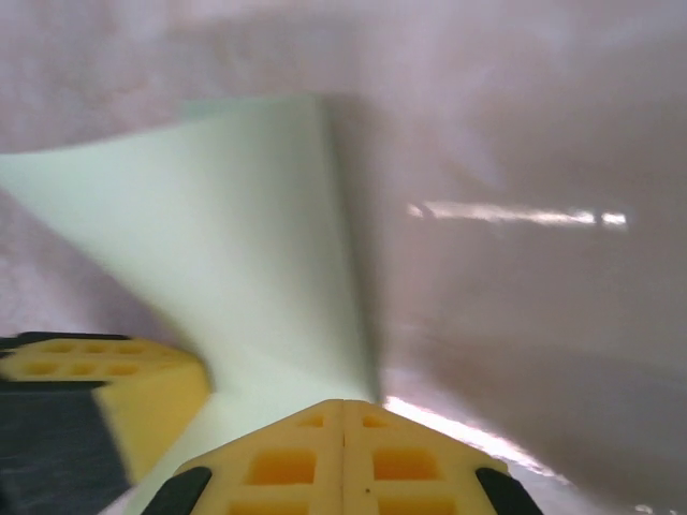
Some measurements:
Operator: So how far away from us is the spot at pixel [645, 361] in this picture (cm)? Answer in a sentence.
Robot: In camera coordinates, the spot at pixel [645, 361] has a depth of 7.5cm.
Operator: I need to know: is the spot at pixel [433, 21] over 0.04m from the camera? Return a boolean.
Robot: True
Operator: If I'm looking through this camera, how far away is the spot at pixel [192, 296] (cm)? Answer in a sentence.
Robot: The camera is separated from the spot at pixel [192, 296] by 15.4cm.
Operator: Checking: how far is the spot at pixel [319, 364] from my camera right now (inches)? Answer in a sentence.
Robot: Measured from the camera, the spot at pixel [319, 364] is 4.8in away.
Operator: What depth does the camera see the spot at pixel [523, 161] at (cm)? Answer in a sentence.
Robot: The range from the camera to the spot at pixel [523, 161] is 8.2cm.
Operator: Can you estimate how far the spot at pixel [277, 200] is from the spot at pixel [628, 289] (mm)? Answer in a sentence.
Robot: The actual distance between the spot at pixel [628, 289] and the spot at pixel [277, 200] is close to 88mm.
